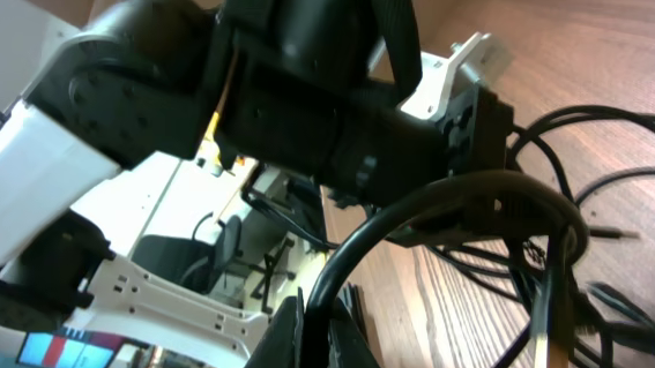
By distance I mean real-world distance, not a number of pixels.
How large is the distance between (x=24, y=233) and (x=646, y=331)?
43.9 cm

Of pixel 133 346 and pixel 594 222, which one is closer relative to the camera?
pixel 594 222

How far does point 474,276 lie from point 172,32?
39.1 cm

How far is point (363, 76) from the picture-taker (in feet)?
0.548

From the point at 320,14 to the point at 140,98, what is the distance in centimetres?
8.3

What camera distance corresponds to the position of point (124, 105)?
0.518ft

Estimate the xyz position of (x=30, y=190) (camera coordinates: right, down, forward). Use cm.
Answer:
(-17.0, 0.4, 20.7)

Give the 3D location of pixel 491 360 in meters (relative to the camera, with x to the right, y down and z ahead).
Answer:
(0.159, 0.172, 0.370)

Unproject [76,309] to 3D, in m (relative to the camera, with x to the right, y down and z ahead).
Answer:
(-0.209, 0.105, 0.305)

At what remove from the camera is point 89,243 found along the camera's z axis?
332 millimetres

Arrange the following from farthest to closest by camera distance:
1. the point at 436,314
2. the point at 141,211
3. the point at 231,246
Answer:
the point at 141,211 > the point at 231,246 > the point at 436,314

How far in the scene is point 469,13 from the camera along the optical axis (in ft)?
2.208

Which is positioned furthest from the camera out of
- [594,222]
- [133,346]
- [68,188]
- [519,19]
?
[133,346]

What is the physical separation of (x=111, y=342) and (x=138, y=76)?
182.5cm

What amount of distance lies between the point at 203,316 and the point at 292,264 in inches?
93.41

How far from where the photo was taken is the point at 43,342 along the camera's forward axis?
1508 mm

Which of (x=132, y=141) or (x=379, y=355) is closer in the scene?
(x=132, y=141)

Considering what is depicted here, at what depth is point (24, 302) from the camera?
27.8cm

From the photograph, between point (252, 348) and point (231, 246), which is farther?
point (231, 246)

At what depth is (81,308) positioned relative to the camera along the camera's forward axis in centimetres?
30.7

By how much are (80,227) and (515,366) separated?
41.6cm

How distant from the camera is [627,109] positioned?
363 mm

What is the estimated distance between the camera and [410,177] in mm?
187
